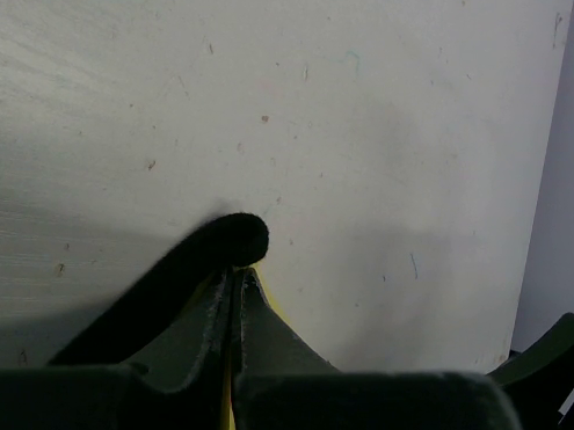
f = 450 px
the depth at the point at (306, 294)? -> 19.9 centimetres
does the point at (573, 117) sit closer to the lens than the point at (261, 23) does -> no
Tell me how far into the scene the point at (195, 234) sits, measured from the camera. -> 13.9 centimetres
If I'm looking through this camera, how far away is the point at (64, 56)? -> 9.8 centimetres
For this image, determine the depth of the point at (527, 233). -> 62.3 centimetres
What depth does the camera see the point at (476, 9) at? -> 31.9 centimetres
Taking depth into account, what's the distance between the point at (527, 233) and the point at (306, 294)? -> 52.9 centimetres
